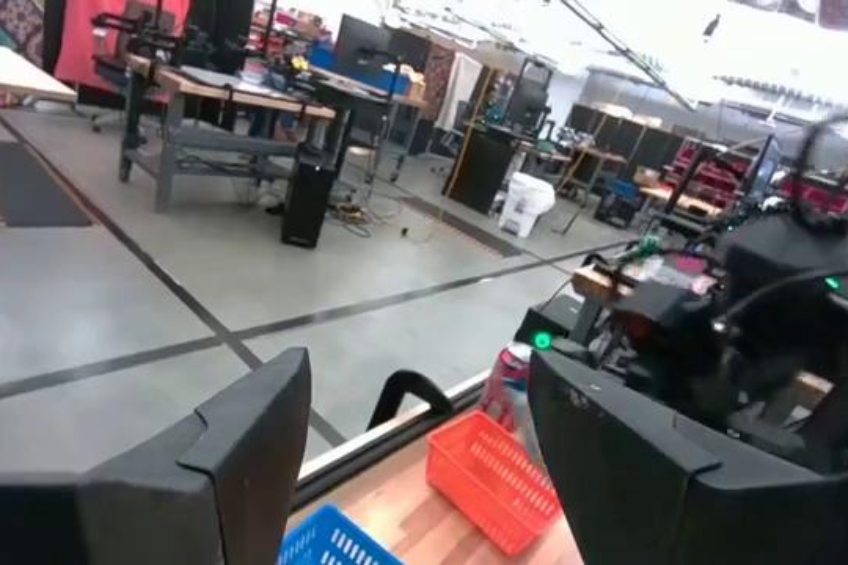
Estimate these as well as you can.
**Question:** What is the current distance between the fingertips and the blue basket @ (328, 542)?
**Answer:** 0.390 metres

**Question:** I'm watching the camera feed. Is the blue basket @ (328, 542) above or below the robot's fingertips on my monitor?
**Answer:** below

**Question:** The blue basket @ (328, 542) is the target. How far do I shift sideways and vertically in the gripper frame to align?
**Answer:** 0.054 metres to the left and 0.302 metres down

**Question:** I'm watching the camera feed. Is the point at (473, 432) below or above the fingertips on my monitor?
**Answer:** below

